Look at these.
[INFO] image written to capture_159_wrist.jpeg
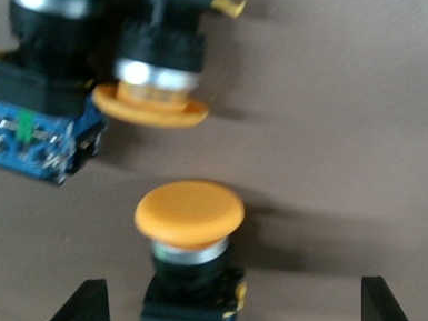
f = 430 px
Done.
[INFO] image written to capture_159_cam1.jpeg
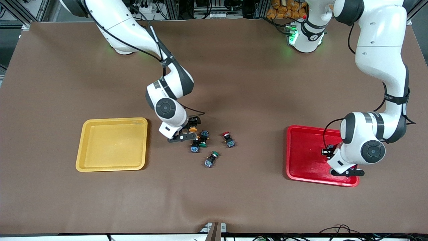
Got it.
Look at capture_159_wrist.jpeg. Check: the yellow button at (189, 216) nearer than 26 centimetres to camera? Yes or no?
yes
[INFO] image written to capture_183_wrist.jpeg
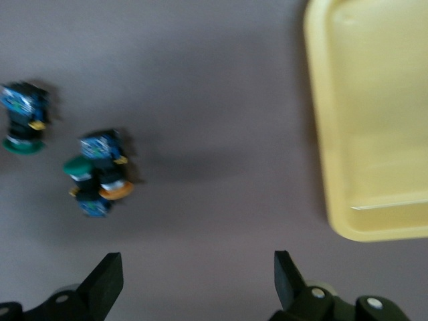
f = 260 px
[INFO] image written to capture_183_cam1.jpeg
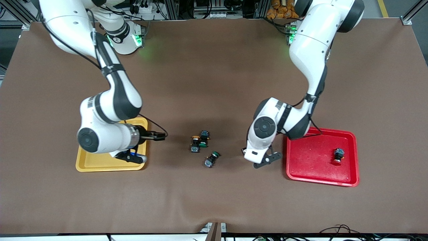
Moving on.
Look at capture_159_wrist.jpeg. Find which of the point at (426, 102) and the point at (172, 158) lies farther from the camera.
the point at (172, 158)
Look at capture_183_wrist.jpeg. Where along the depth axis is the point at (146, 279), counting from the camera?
~43.0 centimetres
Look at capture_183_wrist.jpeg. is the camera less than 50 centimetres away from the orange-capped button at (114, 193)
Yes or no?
yes
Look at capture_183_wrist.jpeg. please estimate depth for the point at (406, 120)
~24.7 centimetres
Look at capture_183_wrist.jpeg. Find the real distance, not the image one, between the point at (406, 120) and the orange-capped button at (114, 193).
~32.3 centimetres
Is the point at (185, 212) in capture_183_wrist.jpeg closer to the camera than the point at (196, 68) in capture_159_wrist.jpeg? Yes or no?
no
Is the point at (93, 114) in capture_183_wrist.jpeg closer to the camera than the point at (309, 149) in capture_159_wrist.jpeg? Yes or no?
no
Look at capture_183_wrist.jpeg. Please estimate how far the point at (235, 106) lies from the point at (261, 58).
~5.1 centimetres
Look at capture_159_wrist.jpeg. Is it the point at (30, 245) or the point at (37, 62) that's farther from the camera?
the point at (30, 245)
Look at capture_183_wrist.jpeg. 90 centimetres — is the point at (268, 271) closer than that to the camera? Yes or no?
yes
